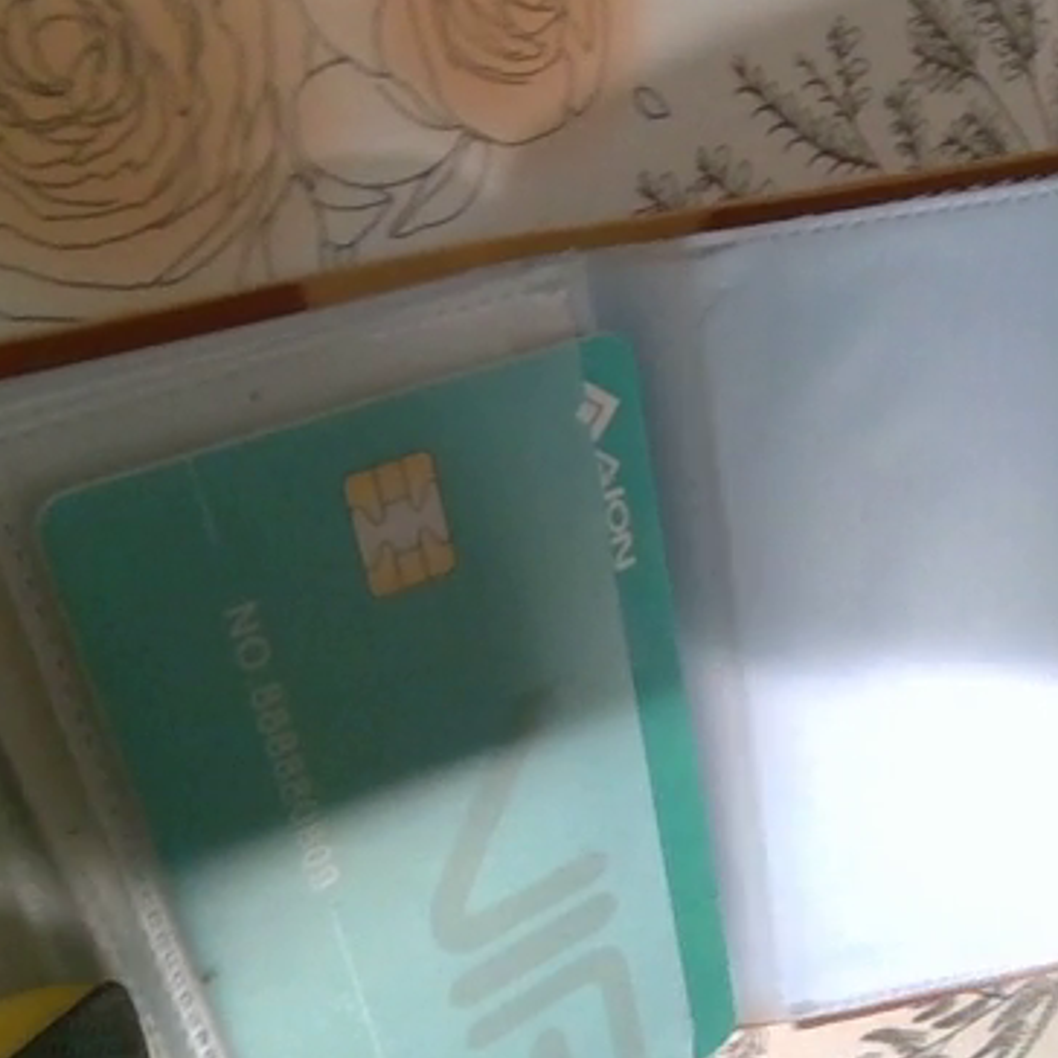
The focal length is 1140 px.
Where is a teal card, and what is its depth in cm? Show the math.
Position in the image: (408, 879)
Edge pixels: (167, 905), (683, 710)
Span in the image = √((683 - 167)² + (905 - 710)²) = 552 px
True span ≈ 5.3 cm
Depth = focal length × true span / span in the image = 1140 × 5.3 / 552 = 10.9 cm
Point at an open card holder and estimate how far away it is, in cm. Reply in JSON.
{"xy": [957, 559], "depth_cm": 12.6}
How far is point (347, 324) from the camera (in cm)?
9.6
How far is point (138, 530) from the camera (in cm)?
8.5
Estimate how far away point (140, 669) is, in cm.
8.7
